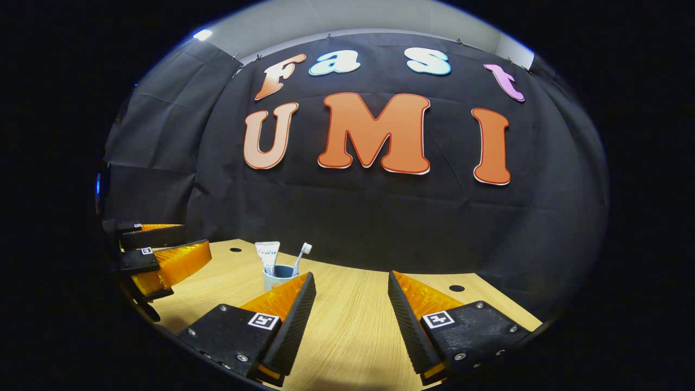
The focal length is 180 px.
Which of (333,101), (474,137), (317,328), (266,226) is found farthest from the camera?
(266,226)

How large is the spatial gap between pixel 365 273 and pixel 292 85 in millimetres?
871

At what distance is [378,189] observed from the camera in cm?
49.6

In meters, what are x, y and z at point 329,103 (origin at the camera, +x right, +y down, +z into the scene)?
(-0.066, -0.372, 0.502)

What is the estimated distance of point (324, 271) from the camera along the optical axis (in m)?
0.521

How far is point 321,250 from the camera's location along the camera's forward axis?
574 millimetres

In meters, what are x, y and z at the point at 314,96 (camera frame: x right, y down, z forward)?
(-0.129, -0.438, 0.530)

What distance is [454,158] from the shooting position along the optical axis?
0.427 meters

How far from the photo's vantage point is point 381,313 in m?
0.292

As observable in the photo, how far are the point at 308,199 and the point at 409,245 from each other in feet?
1.204

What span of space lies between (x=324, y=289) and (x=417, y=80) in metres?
0.778

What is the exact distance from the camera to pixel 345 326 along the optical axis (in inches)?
9.40

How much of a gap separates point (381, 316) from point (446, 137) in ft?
1.804

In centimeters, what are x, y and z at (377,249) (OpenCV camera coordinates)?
(8.8, 17.8, 52.8)

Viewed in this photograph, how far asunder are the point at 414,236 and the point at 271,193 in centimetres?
53.3

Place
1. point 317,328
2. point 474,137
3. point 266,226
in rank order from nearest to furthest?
point 317,328
point 474,137
point 266,226

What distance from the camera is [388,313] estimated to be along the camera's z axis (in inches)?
11.31

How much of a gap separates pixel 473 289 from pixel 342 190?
1.747ft

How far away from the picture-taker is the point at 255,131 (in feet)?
2.080

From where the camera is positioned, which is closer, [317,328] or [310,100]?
[317,328]

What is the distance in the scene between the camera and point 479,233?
430mm

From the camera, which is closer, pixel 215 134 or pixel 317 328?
pixel 317 328
